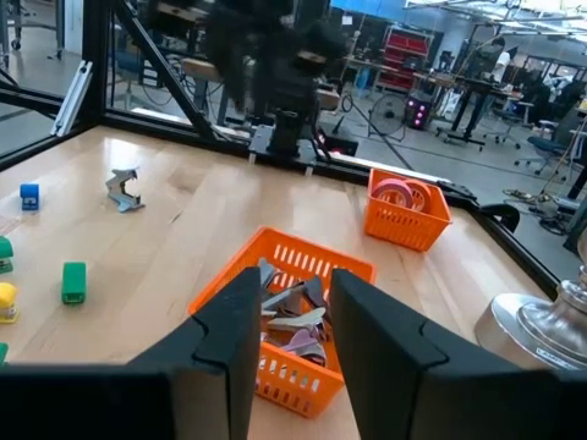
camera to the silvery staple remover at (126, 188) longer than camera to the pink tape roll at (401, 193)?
no

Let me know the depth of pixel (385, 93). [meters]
Looks like 3.943 m.

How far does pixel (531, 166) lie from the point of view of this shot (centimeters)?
About 412.3 cm.

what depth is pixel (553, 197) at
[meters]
Roughly 3.737 m from the viewpoint.

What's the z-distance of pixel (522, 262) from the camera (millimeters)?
Approximately 594 mm.

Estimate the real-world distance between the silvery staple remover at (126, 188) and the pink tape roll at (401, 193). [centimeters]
Around 39.0 cm.

